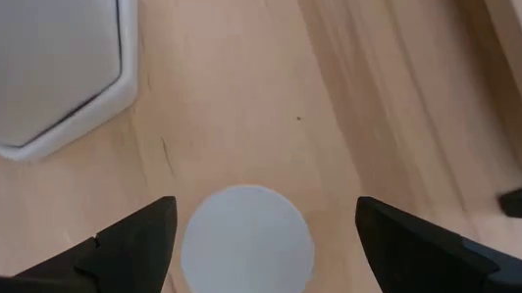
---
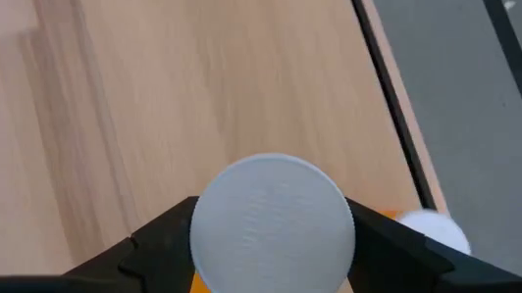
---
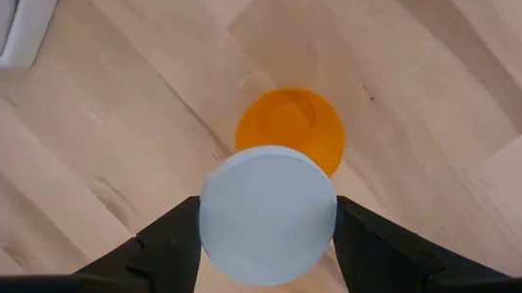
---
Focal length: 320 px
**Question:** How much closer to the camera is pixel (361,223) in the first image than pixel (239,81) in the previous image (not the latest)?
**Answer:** 129 mm.

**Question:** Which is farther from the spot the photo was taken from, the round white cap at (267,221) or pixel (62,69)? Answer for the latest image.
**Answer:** Pixel (62,69).

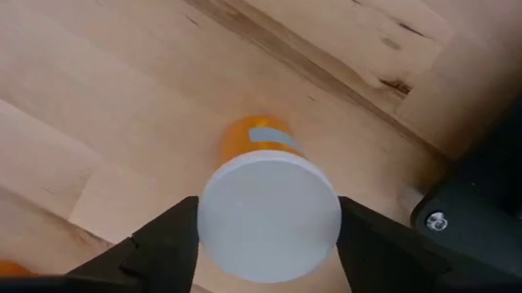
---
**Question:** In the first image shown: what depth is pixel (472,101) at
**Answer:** Approximately 189 mm.

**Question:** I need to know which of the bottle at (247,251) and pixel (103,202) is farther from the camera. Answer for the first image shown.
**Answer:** Pixel (103,202).

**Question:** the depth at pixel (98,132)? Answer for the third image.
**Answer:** Approximately 196 mm.

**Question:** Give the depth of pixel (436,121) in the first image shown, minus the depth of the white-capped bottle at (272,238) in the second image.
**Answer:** 100 mm.

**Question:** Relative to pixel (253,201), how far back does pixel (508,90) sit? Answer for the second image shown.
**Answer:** Approximately 1202 mm.

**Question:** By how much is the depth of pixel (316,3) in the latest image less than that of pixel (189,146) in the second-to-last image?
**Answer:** 54 mm.

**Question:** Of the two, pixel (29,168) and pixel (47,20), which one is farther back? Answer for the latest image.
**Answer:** Pixel (29,168).

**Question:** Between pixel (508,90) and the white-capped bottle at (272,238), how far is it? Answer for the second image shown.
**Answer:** Approximately 1546 mm.

